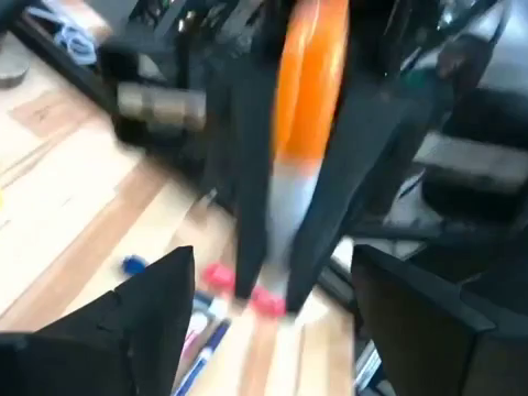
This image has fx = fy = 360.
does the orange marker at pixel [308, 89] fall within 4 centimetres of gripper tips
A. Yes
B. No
B
